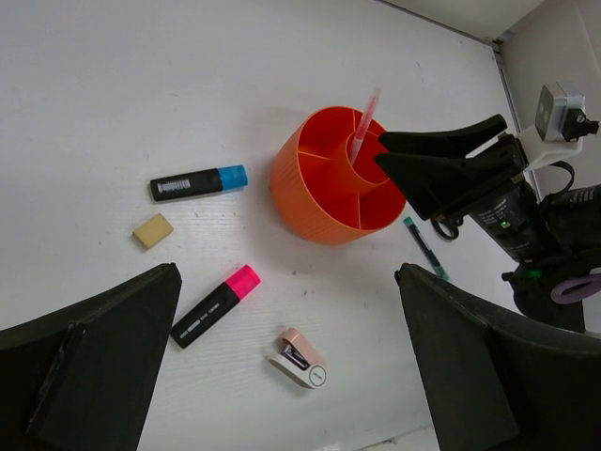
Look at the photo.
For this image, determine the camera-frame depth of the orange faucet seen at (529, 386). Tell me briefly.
No orange faucet in view, so I can't say.
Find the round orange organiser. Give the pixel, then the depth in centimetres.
(318, 211), 36.8 cm
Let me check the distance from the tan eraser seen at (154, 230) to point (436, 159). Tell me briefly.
I get 27.8 cm.
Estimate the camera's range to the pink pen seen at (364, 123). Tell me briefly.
36.3 cm or so.
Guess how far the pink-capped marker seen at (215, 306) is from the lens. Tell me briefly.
Around 36.8 cm.
